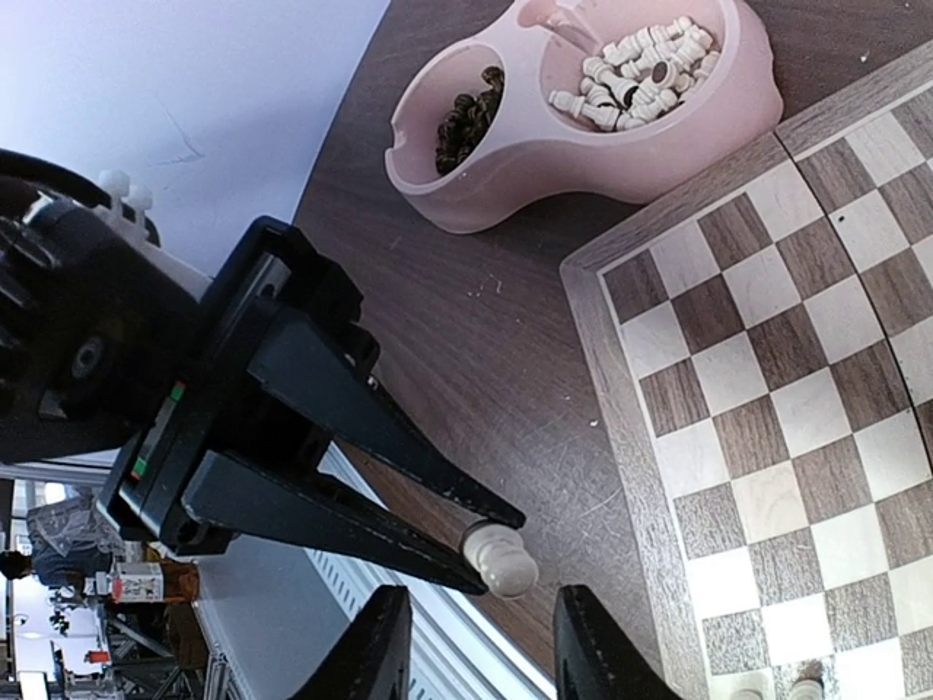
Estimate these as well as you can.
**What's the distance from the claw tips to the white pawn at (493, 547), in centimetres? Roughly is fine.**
2

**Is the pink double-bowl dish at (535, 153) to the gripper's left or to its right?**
right

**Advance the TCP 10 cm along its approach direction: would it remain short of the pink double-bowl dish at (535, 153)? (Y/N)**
Y

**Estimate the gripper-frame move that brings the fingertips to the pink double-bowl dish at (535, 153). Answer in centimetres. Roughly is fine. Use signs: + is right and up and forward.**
(3, 8, 24)

